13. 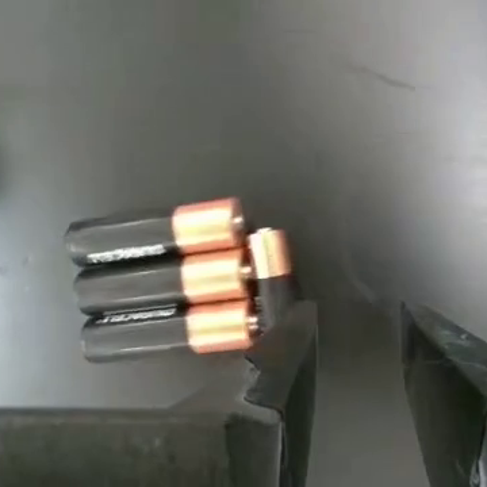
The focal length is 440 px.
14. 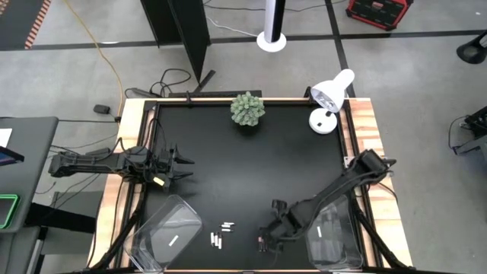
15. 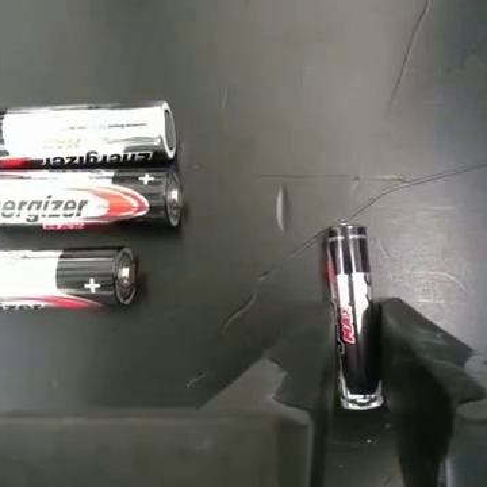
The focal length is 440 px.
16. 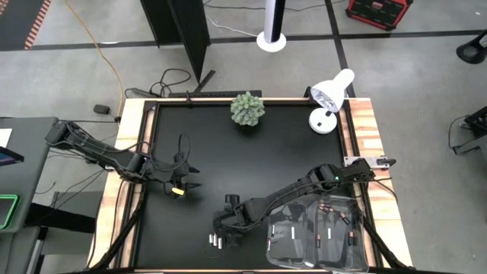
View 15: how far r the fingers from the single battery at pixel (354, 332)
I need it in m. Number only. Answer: 0.01
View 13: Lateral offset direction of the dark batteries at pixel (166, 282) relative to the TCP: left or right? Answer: left
